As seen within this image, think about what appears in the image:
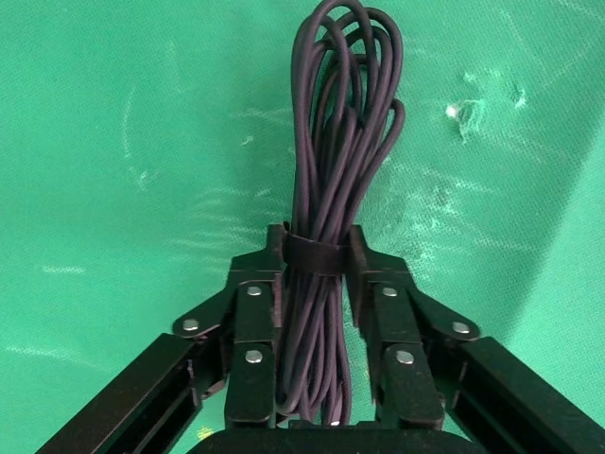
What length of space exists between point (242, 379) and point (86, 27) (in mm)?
156

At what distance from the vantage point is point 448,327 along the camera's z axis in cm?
10.7

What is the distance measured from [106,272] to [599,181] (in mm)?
210

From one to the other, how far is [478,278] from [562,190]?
0.049m

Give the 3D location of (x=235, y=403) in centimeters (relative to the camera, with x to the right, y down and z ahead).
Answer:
(-1.3, 3.5, 8.1)

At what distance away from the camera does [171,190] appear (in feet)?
0.562

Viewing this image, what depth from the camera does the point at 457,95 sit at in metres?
0.164

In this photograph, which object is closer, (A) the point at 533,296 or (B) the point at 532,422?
(B) the point at 532,422

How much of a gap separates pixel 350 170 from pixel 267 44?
6.2 cm

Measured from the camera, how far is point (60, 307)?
0.179 m

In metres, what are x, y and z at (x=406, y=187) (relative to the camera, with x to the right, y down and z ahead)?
(0.042, -0.016, 0.169)

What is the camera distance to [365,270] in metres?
0.130

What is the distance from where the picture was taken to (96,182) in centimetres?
17.1

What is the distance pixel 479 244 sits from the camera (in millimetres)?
172

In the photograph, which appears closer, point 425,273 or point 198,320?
point 198,320

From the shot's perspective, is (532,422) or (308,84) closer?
(532,422)

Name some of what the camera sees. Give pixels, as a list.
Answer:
- cable (344,122)

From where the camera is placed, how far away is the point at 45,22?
0.164 m
